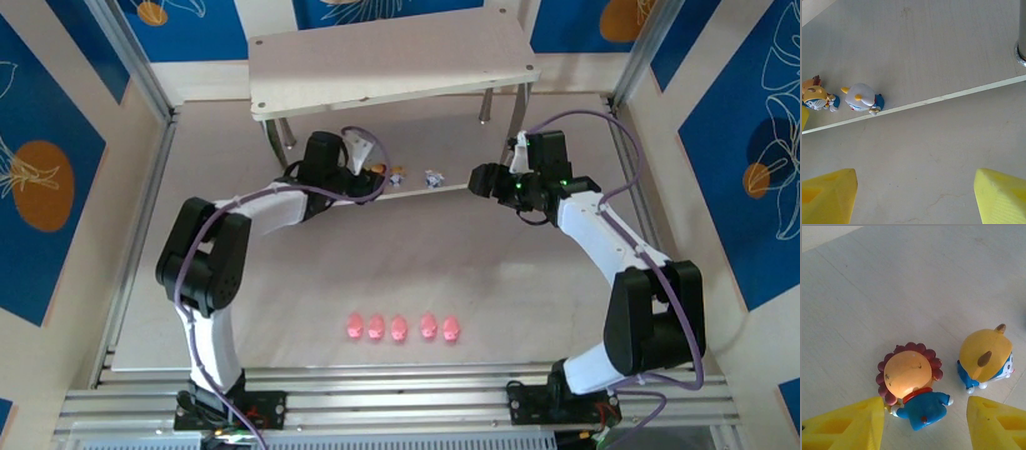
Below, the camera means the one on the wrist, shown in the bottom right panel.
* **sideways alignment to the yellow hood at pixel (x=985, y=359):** 3 centimetres right.
